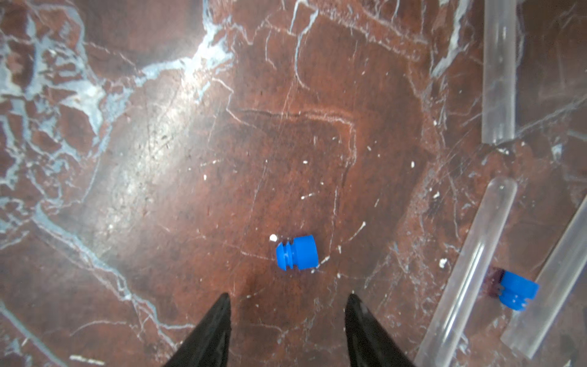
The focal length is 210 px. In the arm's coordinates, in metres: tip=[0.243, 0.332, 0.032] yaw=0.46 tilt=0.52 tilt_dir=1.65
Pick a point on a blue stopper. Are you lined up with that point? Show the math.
Blue stopper: at (298, 254)
Going straight down, the gripper lands at: (279, 281)
Offset right in the picture ≈ 0.009 m
Offset up in the picture ≈ 0.017 m
Picture right, in the arm's axes = (cos(yaw), sin(yaw)) = (cos(0.46), sin(0.46)) = (0.896, 0.444)
Picture up, in the arm's axes = (-sin(yaw), cos(yaw)) = (-0.444, 0.896)
Move = offset right × picture right + offset up × picture up = 0.009 × (0.896, 0.444) + 0.017 × (-0.444, 0.896) = (0.001, 0.019) m
New position = tip + move = (0.243, 0.332) + (0.001, 0.019) = (0.244, 0.351) m
Distance to move = √(0.001² + 0.019²) = 0.019 m
Lined up (within 0.02 m)? 0.019 < 0.02, so yes
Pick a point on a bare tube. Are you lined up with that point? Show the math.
Bare tube: at (457, 300)
Going straight down, the gripper lands at: (279, 281)
Offset right in the picture ≈ 0.114 m
Offset up in the picture ≈ -0.016 m
Picture right, in the arm's axes = (cos(yaw), sin(yaw)) = (cos(0.46), sin(0.46)) = (0.896, 0.444)
Picture up, in the arm's axes = (-sin(yaw), cos(yaw)) = (-0.444, 0.896)
Move = offset right × picture right + offset up × picture up = 0.114 × (0.896, 0.444) + (-0.016) × (-0.444, 0.896) = (0.109, 0.036) m
New position = tip + move = (0.243, 0.332) + (0.109, 0.036) = (0.352, 0.368) m
Distance to move = √(0.109² + 0.036²) = 0.115 m
Lined up (within 0.02 m)? 0.115 ≥ 0.02, so no
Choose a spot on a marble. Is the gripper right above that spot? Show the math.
Marble: at (211, 125)
Going straight down, the gripper lands at: (279, 281)
Offset right in the picture ≈ -0.037 m
Offset up in the picture ≈ 0.080 m
Picture right, in the arm's axes = (cos(yaw), sin(yaw)) = (cos(0.46), sin(0.46)) = (0.896, 0.444)
Picture up, in the arm's axes = (-sin(yaw), cos(yaw)) = (-0.444, 0.896)
Move = offset right × picture right + offset up × picture up = -0.037 × (0.896, 0.444) + 0.080 × (-0.444, 0.896) = (-0.069, 0.055) m
New position = tip + move = (0.243, 0.332) + (-0.069, 0.055) = (0.174, 0.387) m
Distance to move = √((-0.069)² + 0.055²) = 0.088 m
Lined up (within 0.02 m)? 0.088 ≥ 0.02, so no
